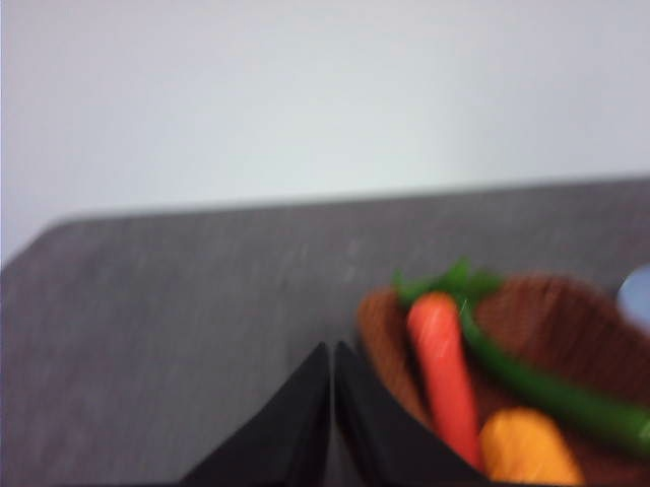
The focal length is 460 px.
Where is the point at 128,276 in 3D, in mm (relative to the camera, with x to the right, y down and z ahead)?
(-249, 40, 551)

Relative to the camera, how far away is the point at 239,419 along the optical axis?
0.347 metres

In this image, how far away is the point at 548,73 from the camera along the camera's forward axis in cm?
76.1

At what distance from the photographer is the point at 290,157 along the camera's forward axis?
75.1 cm

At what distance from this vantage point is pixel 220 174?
743 millimetres

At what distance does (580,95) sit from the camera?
78.8cm

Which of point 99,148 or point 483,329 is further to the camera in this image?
point 99,148

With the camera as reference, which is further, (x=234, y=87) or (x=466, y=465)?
(x=234, y=87)

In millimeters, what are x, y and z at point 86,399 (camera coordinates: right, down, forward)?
(-200, 125, 369)

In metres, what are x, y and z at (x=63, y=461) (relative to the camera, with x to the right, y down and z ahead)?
(-0.188, 0.150, 0.316)

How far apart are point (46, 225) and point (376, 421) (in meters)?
0.803

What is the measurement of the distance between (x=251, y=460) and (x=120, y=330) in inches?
16.98

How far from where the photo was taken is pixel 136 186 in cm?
73.2

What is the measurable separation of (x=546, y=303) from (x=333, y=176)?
0.457m

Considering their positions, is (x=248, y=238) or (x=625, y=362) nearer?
(x=625, y=362)

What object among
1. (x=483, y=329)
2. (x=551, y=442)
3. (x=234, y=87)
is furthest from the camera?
(x=234, y=87)

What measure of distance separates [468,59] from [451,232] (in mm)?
293

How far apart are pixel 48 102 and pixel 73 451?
528mm

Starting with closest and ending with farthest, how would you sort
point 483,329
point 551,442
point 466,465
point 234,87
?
point 466,465, point 551,442, point 483,329, point 234,87

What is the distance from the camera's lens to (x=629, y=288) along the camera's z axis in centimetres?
44.8

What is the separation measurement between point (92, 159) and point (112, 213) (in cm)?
9.0

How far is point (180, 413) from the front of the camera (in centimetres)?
35.4

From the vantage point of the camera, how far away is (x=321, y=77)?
0.702 metres
